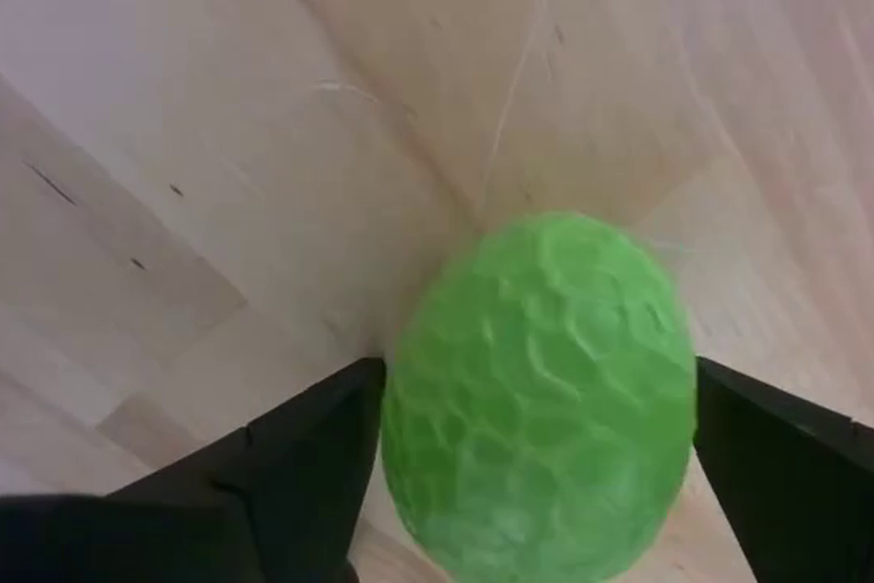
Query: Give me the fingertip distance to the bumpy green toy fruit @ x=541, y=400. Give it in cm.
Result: Looks like 3.1 centimeters.
